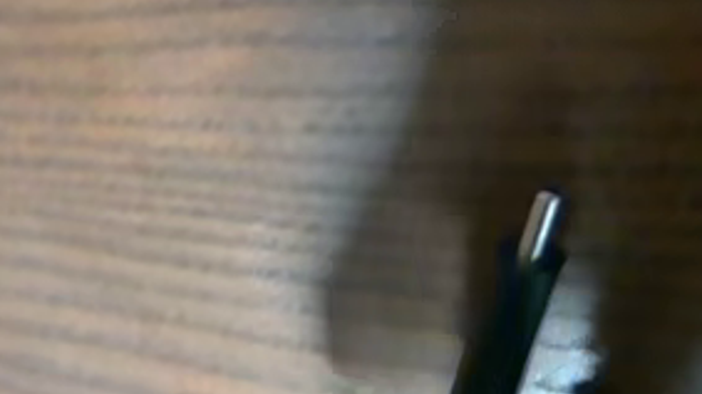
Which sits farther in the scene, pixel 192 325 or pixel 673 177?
pixel 192 325

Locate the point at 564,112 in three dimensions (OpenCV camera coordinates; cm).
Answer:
(2.1, -0.8, 7.9)

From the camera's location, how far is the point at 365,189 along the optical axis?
0.306 ft

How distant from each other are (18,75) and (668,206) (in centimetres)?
8.4

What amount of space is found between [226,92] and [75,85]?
2.4cm

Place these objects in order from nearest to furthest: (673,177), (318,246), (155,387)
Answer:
(673,177)
(318,246)
(155,387)

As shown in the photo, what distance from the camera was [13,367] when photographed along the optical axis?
0.143 m

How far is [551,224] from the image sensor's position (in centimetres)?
8.4

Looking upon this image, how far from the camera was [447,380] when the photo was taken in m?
0.100

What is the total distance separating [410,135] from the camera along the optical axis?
8.7cm

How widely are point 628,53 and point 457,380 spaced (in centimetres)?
4.6

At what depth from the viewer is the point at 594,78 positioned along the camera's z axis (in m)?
0.076

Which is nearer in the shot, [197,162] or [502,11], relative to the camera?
[502,11]

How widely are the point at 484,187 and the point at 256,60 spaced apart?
30 millimetres

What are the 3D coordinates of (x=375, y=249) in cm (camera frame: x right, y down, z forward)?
(0.3, 0.6, 9.6)

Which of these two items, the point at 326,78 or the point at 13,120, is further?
the point at 13,120

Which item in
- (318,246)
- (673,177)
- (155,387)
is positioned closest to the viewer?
(673,177)

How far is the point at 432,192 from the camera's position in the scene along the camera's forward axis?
9.0 centimetres

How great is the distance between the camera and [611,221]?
81mm

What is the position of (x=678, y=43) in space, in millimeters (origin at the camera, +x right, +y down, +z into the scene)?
(30, -14, 71)

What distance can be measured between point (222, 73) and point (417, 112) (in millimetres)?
25

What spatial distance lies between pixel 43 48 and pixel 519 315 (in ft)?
0.227

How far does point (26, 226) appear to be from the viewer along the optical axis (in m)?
0.124
